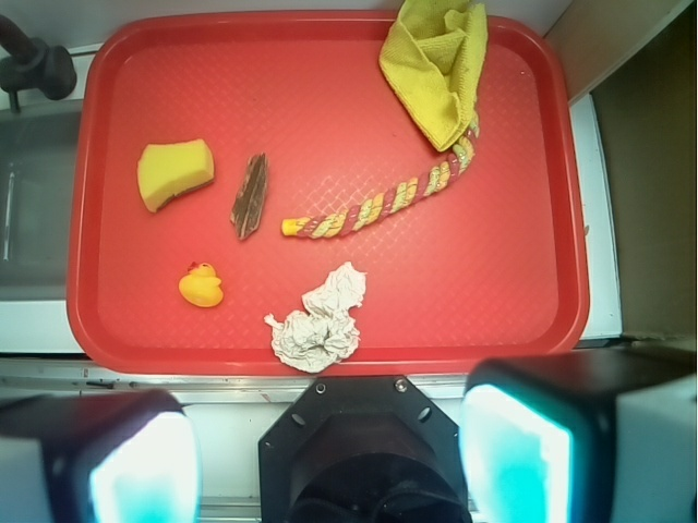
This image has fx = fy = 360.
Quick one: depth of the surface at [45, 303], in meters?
Measured from the camera, the surface at [45, 303] is 0.299 m away.
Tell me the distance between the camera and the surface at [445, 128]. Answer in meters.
As far as I can tell, the surface at [445, 128] is 0.299 m from the camera.
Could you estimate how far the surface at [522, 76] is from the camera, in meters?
Measured from the camera, the surface at [522, 76] is 0.315 m away.
